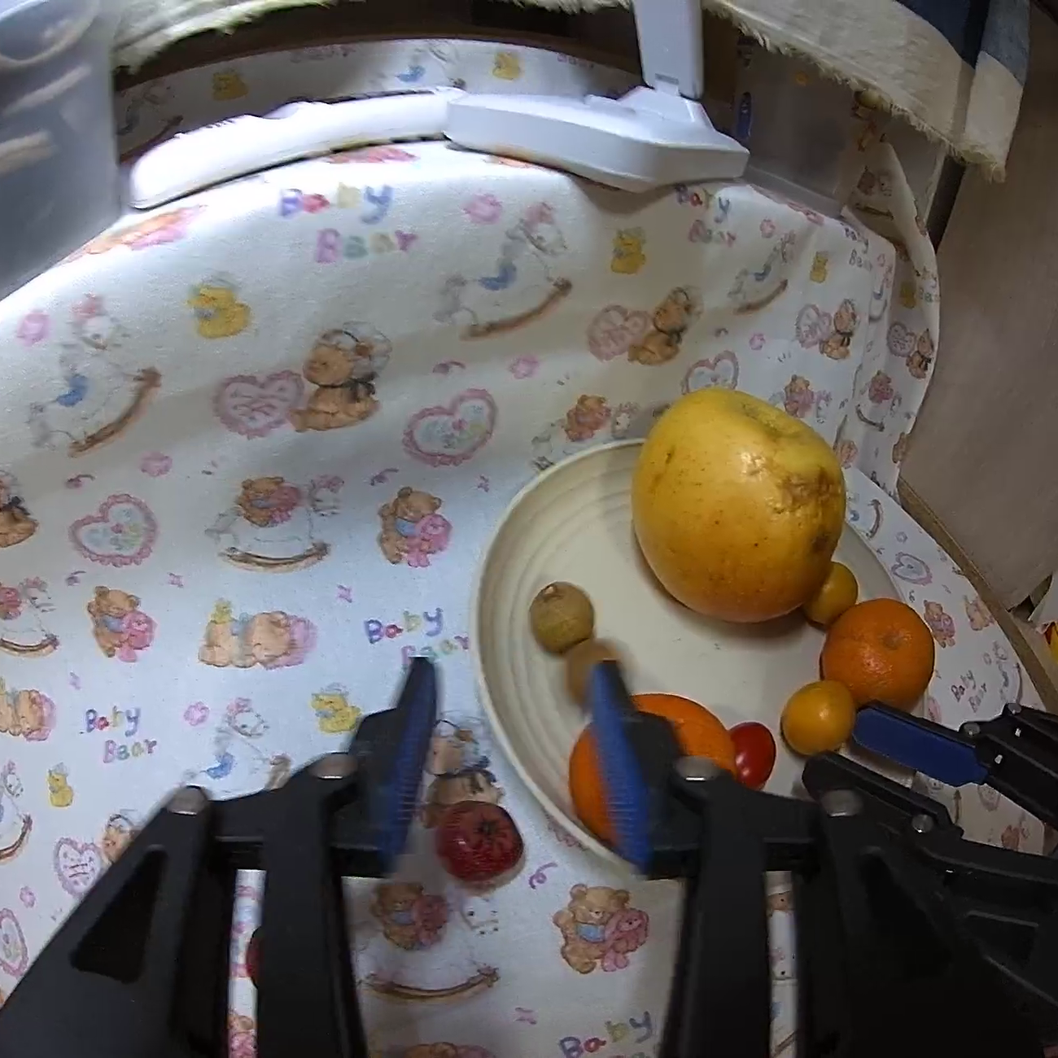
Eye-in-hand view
What's the small round tan fruit at pixel 559,611's width? Answer in a sentence. -> It's about 0.022 meters across.
nearer the camera? the small round tan fruit at pixel 559,611 or the plate at pixel 568,526
Answer in a sentence. -> The small round tan fruit is the nearer one.
From where the camera stands, is the small bright red fruit at pixel 478,839 or the bear-print cloth at pixel 233,461 closer? Answer in a sentence. -> The small bright red fruit sits closer.
